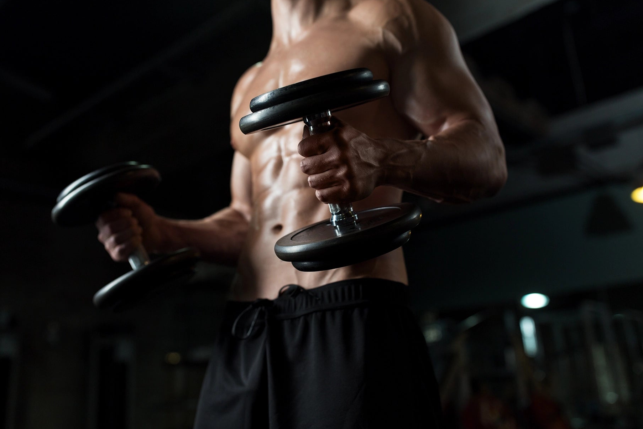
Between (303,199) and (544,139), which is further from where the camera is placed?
(544,139)

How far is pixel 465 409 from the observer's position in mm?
4535

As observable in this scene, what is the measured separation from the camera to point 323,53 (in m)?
1.01

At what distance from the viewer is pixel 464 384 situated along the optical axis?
16.4 ft

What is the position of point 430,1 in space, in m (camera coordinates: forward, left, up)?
(2.53, -0.55, 1.06)

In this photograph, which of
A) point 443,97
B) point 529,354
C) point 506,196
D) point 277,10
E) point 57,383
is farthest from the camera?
point 506,196

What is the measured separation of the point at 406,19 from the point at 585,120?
5526 mm

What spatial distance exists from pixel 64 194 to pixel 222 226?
1.13ft

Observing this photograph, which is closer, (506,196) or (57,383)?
(57,383)

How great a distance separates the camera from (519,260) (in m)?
6.74

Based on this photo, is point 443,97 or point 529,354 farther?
point 529,354

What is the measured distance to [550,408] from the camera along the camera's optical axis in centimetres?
472

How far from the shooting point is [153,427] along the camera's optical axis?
5833 mm

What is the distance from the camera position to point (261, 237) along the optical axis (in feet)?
3.38

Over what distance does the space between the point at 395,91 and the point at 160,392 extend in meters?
5.91

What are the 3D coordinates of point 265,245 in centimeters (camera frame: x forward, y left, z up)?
(101, 11, -6)

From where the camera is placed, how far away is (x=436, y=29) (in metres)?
1.02

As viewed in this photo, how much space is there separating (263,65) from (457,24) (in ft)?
6.20

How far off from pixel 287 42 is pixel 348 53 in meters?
0.25

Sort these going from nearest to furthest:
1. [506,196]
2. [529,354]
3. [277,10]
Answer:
[277,10]
[529,354]
[506,196]

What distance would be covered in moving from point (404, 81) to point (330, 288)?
423 millimetres

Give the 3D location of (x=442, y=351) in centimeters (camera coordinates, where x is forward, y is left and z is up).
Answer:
(544, -130, -148)

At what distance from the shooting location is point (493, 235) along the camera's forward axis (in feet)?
23.3
